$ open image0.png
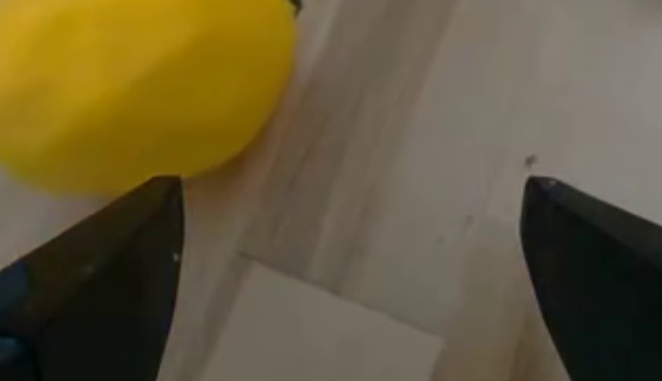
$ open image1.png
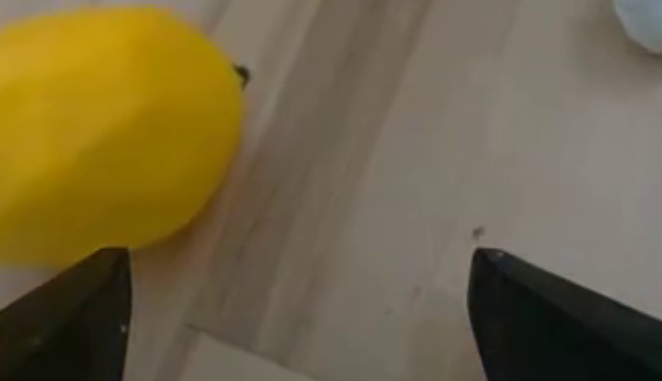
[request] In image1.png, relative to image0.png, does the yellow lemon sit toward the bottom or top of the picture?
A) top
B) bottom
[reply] B
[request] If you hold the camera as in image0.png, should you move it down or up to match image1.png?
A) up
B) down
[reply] A
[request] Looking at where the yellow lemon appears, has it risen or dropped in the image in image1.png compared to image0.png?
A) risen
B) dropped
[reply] B
